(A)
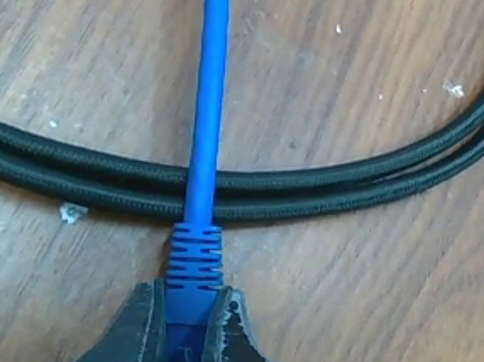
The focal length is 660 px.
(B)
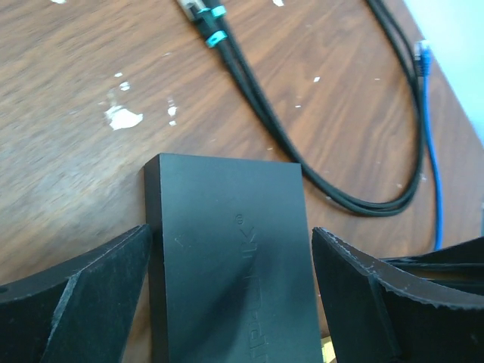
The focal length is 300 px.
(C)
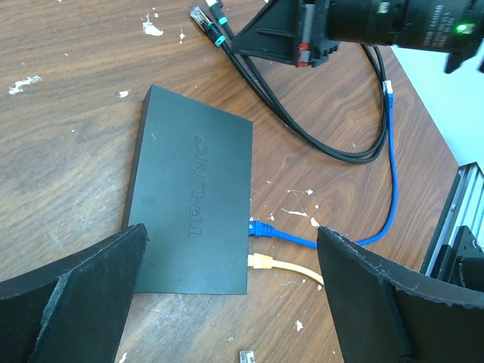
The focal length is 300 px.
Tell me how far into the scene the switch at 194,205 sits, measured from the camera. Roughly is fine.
0.23 metres
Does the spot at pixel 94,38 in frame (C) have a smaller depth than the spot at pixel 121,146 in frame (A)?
no
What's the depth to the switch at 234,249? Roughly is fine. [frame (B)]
0.16 metres
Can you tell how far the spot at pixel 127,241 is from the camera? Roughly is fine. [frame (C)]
0.12 metres
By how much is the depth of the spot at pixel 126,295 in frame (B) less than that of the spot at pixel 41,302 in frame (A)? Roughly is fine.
0.03 metres
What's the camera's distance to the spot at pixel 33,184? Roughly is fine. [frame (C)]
0.20 metres
